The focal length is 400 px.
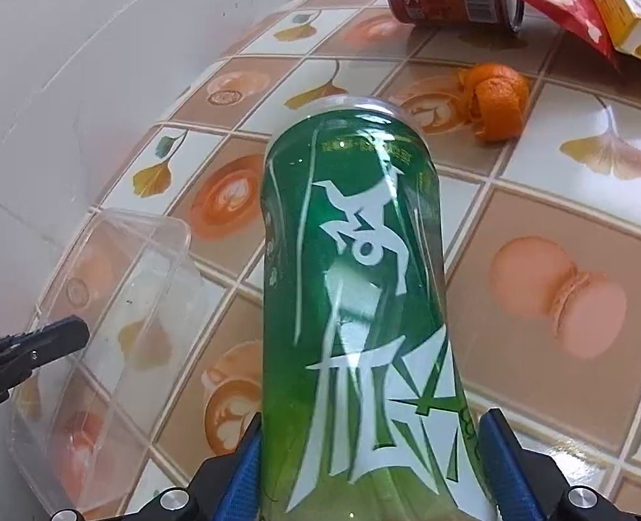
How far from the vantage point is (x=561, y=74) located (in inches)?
7.82

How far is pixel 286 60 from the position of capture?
33.0 cm

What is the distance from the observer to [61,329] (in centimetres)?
21.9

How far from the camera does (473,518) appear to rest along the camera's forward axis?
78 mm

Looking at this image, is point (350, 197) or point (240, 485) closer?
point (240, 485)

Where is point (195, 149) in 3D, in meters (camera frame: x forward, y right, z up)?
(0.307, -0.103, 0.092)

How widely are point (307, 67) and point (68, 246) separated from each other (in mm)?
296

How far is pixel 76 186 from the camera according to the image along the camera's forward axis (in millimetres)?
358

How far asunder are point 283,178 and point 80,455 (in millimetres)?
229

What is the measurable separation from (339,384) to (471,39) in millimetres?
268

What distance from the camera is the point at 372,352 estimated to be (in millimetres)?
103

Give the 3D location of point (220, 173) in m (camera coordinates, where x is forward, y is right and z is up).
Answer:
(0.275, -0.072, 0.063)

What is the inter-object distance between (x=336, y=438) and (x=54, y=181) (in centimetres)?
39.1

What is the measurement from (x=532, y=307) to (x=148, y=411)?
20.6 cm

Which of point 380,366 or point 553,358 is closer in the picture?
point 380,366

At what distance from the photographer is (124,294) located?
25.8 cm

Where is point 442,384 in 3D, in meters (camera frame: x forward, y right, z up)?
(0.100, 0.033, -0.033)

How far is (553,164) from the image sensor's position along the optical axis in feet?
0.56

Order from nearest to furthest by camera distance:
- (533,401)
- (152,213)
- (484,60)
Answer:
(533,401), (484,60), (152,213)

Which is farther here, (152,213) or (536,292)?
(152,213)

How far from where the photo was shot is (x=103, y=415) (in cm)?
21.7

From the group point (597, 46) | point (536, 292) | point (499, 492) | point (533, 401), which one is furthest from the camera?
point (597, 46)

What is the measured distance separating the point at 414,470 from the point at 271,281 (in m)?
0.07
